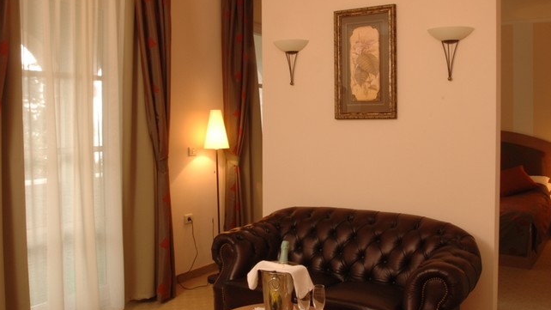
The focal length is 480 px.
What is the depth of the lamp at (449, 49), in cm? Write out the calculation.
Endpoints: (450, 26), (450, 80)
Physical size ≈ 36.0 cm
Apparent size = 80 - 26 = 54 px
Depth = focal length * physical size / apparent size = 480 * 36.0 / 54 = 320.0 cm
